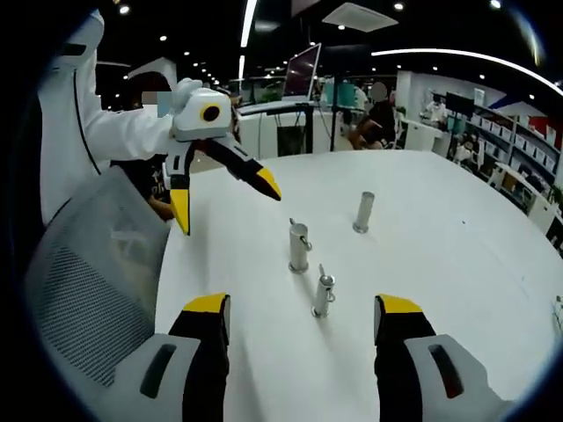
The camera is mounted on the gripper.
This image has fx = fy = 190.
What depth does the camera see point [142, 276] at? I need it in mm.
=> about 208 mm
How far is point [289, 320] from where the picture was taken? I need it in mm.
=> about 174 mm
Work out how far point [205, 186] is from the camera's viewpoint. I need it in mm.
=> about 433 mm
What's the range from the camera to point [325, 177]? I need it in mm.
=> about 458 mm
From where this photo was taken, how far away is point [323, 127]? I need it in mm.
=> about 1861 mm
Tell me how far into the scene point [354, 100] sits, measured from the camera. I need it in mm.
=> about 1539 mm
